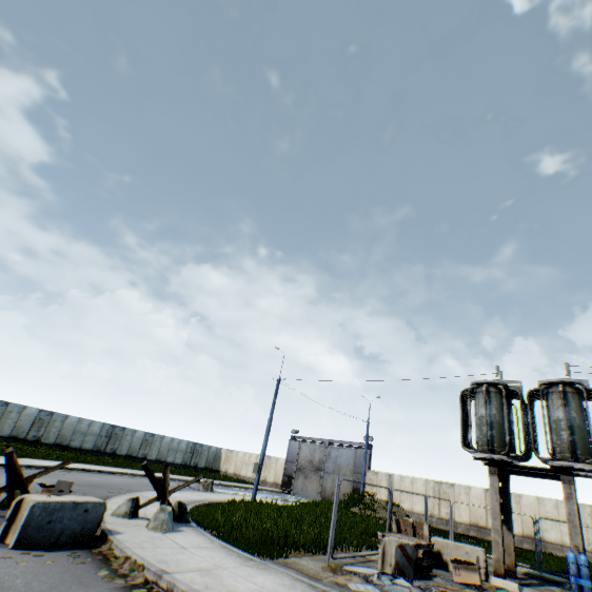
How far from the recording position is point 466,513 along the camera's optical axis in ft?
86.3

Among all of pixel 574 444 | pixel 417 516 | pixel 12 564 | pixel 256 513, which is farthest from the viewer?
pixel 417 516

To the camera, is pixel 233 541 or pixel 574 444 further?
pixel 574 444

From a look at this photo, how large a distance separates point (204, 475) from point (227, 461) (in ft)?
31.2

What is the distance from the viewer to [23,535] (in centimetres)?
686

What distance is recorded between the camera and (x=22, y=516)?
23.4 ft

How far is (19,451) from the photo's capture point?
926 inches

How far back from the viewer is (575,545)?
9.30 meters

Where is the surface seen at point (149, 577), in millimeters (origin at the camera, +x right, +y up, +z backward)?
(-2778, -5423, -6280)

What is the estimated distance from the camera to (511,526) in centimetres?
1195

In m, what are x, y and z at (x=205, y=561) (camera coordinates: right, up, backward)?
(-1.97, -5.93, -7.23)

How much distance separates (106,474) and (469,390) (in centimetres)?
2384

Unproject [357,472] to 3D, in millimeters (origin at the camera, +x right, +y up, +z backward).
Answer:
(6500, -18637, -33734)

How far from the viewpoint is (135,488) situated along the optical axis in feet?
61.7

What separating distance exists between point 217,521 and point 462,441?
975 centimetres

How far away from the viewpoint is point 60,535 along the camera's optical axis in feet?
24.4

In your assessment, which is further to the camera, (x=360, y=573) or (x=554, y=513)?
(x=554, y=513)

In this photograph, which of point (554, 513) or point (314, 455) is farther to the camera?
point (314, 455)

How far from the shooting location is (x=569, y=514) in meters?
9.71

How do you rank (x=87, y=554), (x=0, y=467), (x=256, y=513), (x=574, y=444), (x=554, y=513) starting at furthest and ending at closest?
(x=554, y=513) > (x=0, y=467) > (x=256, y=513) > (x=574, y=444) > (x=87, y=554)

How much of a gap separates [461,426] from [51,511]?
43.9ft

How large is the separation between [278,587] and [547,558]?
2058cm

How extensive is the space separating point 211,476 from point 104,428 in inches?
500
